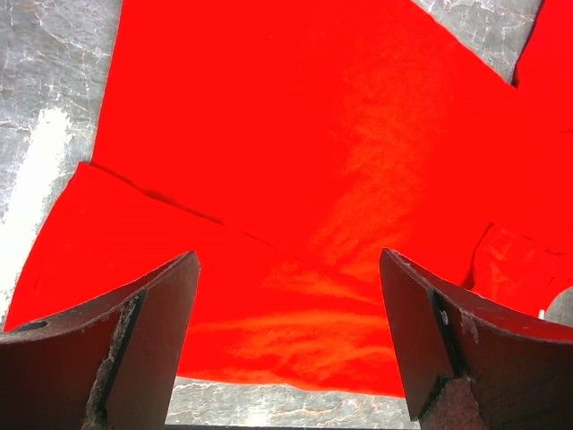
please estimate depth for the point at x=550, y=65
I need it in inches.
15.5 in.
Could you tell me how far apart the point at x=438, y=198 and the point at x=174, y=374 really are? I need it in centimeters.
31.3 cm.
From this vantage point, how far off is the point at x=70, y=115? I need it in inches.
8.3 in.
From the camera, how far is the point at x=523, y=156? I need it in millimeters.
403 mm.
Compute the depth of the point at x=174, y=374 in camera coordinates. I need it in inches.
4.7 in.
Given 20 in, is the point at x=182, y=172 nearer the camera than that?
Yes.
